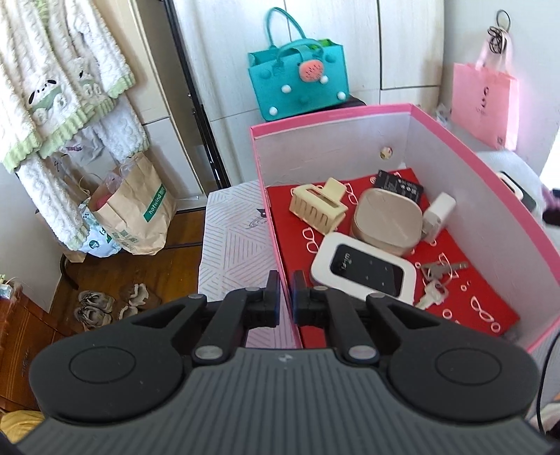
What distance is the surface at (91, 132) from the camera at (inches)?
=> 34.1 in
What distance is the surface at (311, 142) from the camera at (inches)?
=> 11.8 in
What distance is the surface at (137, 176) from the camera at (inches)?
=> 35.0 in
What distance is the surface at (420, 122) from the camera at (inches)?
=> 10.8 in
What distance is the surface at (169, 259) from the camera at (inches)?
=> 44.9 in
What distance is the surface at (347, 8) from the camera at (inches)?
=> 27.4 in
